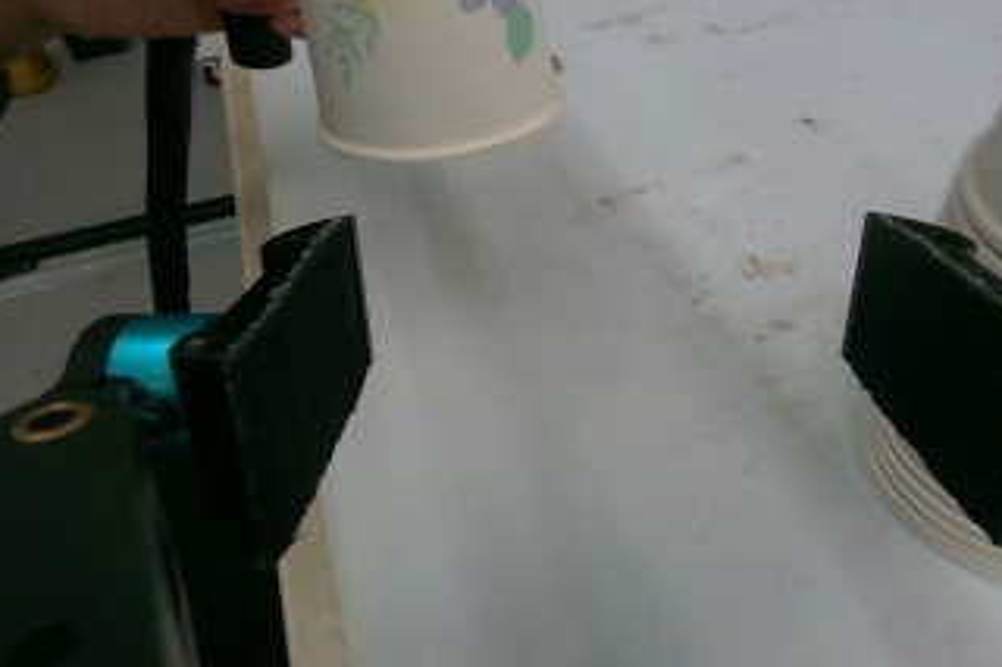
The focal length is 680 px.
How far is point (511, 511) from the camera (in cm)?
19.5
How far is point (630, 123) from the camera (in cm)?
34.9
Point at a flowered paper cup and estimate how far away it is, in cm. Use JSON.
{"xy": [430, 67], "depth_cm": 16.2}
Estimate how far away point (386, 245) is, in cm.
28.9
